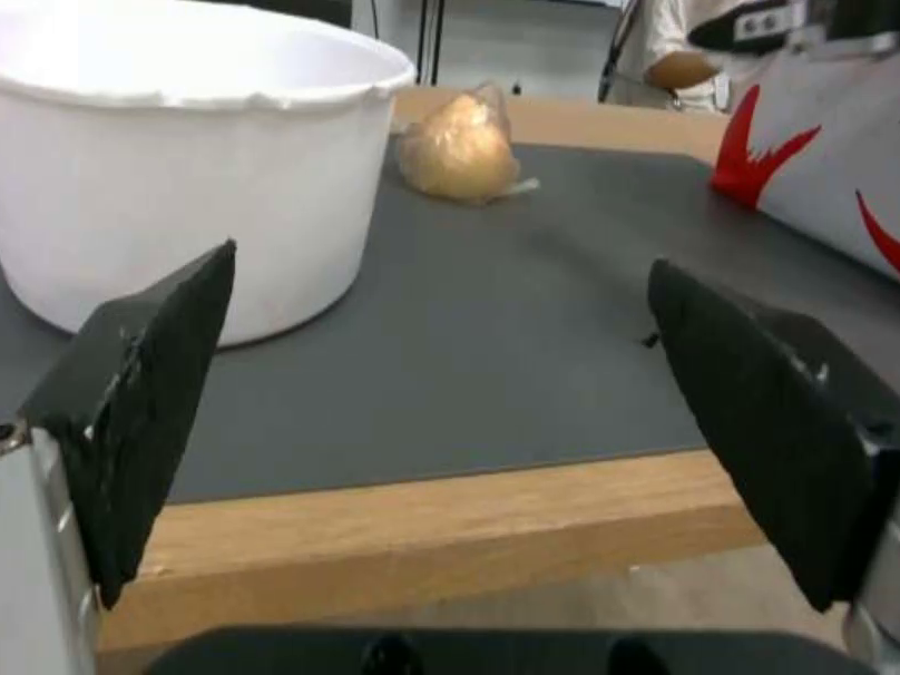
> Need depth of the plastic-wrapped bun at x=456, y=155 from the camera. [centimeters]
About 42.3 centimeters.
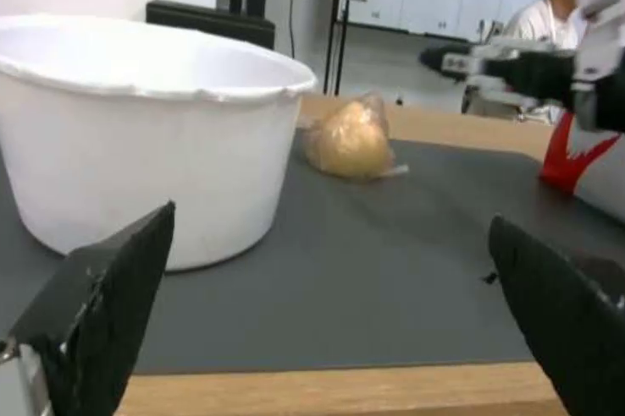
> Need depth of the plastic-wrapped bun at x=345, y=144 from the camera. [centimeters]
About 43.5 centimeters.
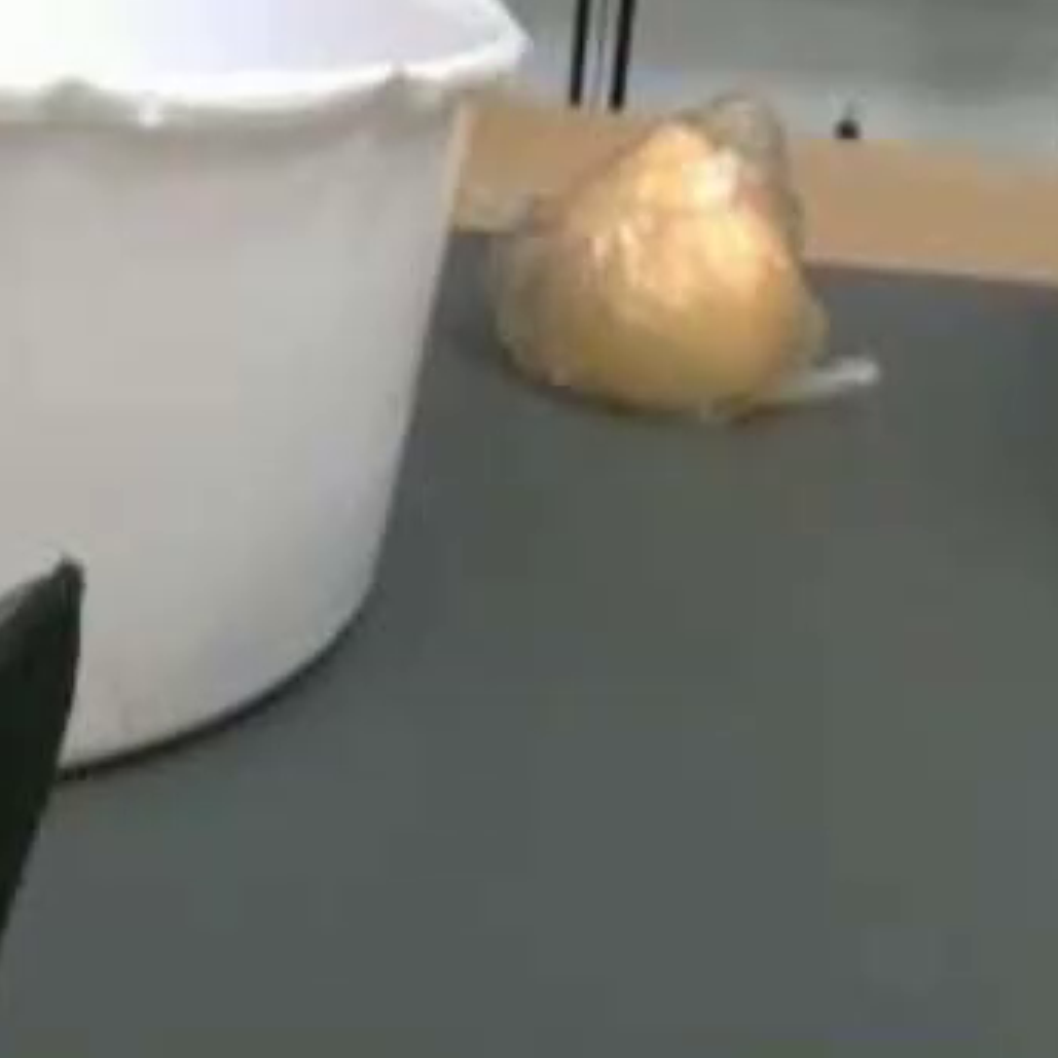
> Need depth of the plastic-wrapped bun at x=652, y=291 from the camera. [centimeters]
About 42.5 centimeters.
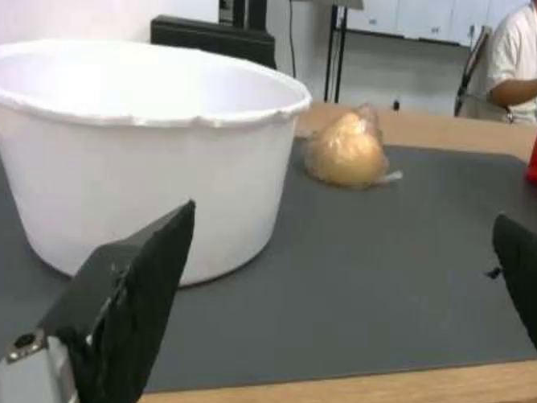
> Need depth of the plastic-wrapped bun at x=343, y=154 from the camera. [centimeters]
About 43.6 centimeters.
